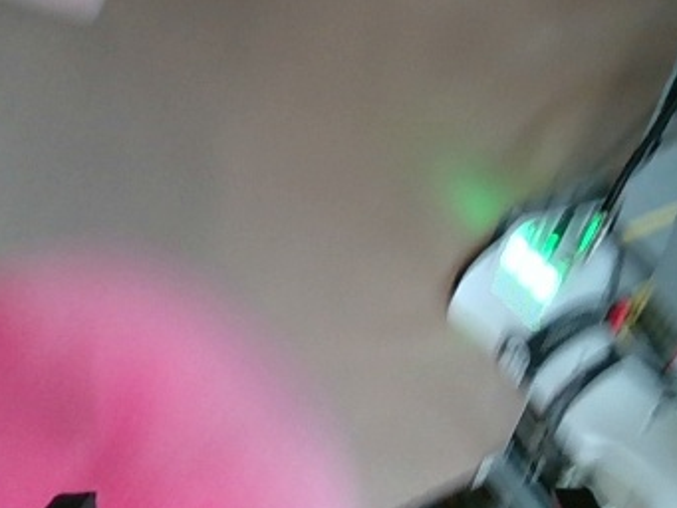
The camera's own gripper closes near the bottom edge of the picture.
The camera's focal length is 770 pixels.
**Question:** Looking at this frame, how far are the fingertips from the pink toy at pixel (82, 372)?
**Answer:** 132 millimetres

